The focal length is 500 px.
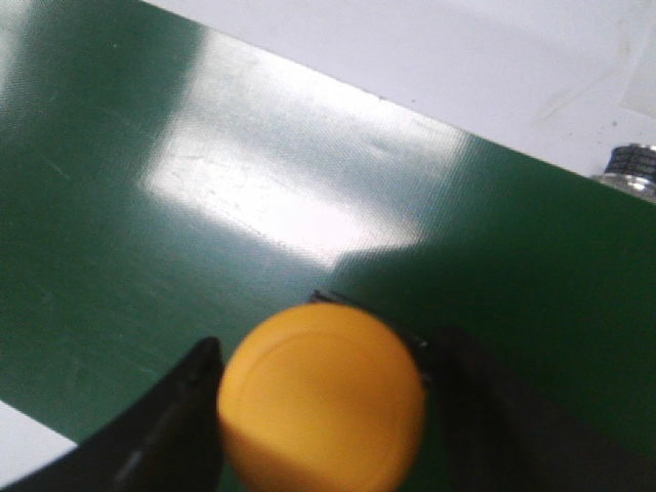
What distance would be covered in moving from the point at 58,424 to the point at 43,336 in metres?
0.03

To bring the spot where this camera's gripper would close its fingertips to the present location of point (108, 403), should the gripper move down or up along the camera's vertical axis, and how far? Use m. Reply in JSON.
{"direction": "down", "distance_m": 0.025}

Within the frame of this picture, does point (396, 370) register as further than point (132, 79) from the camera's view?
No

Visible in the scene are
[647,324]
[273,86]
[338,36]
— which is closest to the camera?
[647,324]

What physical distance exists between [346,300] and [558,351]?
6.6 cm

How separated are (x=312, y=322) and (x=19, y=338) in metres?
0.13

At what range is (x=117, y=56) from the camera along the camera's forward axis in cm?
18.3

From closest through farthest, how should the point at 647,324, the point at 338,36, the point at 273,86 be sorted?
1. the point at 647,324
2. the point at 273,86
3. the point at 338,36

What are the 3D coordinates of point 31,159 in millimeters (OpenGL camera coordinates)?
(-106, 27, -184)

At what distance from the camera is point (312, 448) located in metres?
0.09

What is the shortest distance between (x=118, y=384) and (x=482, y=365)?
0.13 meters

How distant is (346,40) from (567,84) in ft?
0.34

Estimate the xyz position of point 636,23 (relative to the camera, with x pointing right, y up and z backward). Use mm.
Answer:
(141, 96, -230)

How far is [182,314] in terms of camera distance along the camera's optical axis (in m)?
0.17

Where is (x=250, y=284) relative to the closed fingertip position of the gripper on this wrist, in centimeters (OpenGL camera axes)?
(-2.8, 1.5, -5.2)

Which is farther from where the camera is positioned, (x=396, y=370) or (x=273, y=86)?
(x=273, y=86)

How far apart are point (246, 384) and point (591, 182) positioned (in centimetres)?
12.4

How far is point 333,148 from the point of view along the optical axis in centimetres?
16.9

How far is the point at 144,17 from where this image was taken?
0.600 feet

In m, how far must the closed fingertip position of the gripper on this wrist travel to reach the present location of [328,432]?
0.03

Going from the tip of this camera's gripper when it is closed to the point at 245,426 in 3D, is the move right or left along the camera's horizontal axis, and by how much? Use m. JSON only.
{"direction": "left", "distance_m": 0.017}

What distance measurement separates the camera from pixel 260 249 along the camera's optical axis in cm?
16.9

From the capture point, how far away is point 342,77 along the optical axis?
0.805ft

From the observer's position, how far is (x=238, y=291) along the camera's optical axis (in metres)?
0.17

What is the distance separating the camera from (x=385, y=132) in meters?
0.17

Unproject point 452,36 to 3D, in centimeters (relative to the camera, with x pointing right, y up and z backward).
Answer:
(6.1, 9.4, -24.0)

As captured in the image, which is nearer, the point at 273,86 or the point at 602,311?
the point at 602,311
